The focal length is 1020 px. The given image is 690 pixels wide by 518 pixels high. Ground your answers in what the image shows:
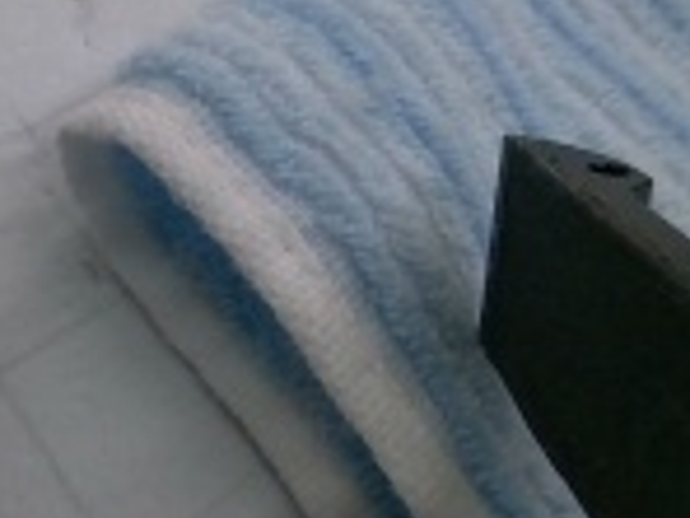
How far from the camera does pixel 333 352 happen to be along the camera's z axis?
0.110 meters

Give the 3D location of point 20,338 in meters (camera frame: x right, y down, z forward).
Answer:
(-0.035, 0.009, 0.106)

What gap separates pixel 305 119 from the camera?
0.102 meters

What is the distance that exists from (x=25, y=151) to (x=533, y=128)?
6.0cm

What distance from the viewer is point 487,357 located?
0.102 meters

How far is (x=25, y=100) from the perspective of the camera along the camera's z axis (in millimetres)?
120

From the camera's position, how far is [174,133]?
97 millimetres

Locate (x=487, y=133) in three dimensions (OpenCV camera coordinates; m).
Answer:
(0.015, -0.014, 0.118)

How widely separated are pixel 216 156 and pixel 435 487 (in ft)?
0.136

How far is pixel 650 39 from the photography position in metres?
0.158

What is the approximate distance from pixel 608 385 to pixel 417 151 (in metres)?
0.032

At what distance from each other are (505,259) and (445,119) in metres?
0.021

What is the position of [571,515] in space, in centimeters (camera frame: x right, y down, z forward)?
(1.9, 2.3, 10.1)

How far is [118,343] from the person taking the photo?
111 mm

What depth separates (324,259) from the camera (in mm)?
112

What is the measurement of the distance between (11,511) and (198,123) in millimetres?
42

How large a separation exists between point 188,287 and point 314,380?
17mm

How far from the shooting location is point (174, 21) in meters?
0.135
